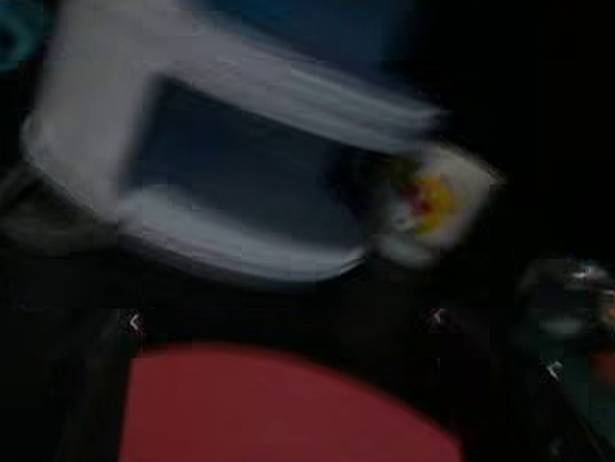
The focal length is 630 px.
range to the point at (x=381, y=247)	51 cm
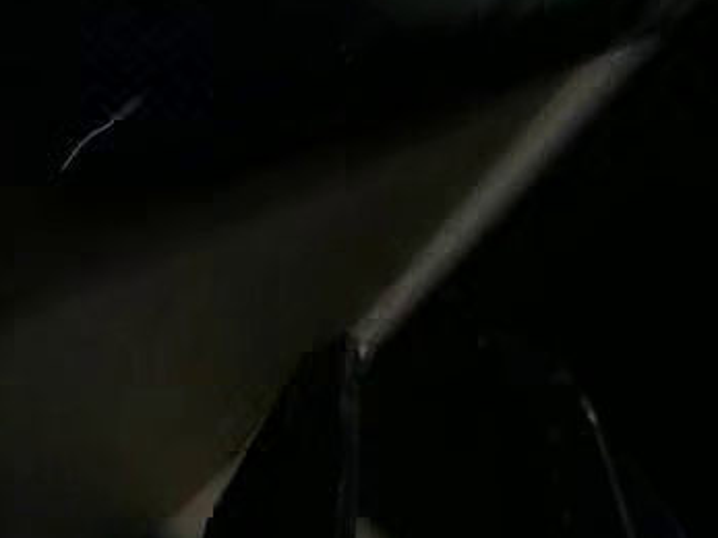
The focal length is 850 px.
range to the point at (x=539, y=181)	92 cm
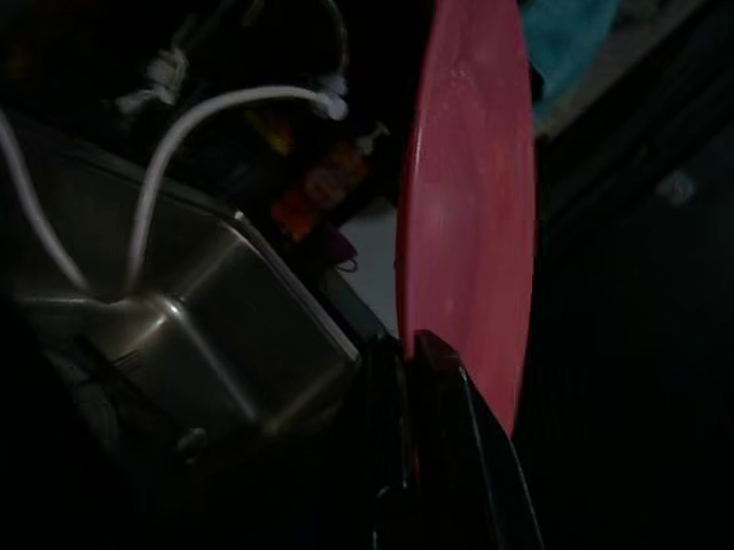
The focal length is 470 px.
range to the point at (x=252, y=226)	77 cm
